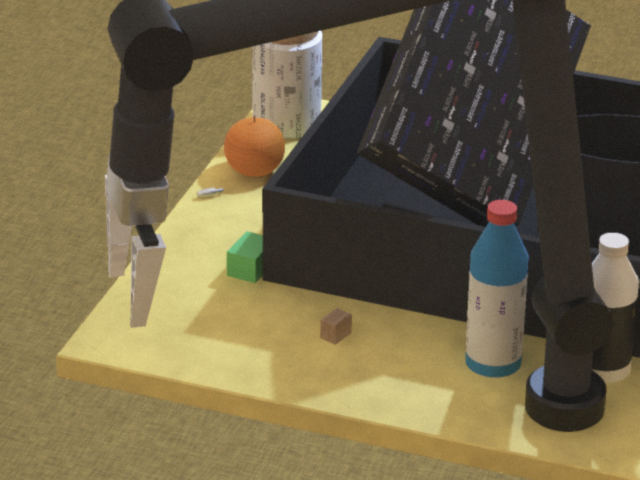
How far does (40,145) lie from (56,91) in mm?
226

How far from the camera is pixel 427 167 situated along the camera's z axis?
2.606 meters

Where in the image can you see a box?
[459, 107]

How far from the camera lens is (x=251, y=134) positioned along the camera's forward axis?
2.873m

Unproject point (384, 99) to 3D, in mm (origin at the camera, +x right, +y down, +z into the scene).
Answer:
(71, -154, 2639)

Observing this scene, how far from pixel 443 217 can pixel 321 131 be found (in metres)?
0.180

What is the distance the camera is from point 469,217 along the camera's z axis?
2.670 m

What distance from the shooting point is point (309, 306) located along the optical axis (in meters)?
2.669

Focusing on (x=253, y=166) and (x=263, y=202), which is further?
(x=253, y=166)

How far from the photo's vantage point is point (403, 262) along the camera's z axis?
2.635m

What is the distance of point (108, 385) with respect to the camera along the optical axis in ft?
8.463

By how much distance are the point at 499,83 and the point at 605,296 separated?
1.022 feet

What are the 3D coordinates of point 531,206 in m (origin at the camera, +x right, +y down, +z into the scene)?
(0.251, -0.040, 2.854)

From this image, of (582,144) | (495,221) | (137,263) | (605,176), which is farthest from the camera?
(582,144)

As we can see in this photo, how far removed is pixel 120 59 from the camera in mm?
2101

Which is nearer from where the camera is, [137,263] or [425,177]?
[137,263]

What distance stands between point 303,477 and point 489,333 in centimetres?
132.5

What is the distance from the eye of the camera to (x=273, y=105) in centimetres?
296.5
